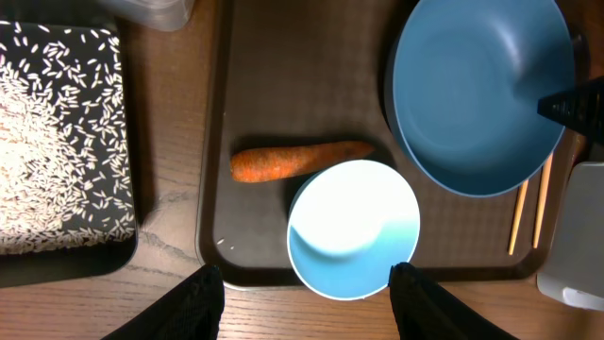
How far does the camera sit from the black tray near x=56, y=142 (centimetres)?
about 22.8 centimetres
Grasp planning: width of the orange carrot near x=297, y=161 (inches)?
about 0.9 inches
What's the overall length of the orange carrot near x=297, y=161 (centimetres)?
about 12.5 centimetres
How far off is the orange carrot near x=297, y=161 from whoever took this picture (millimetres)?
about 257 millimetres
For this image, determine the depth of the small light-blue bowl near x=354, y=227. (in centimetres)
about 30.6 centimetres
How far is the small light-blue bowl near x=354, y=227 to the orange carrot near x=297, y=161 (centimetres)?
about 9.8 centimetres
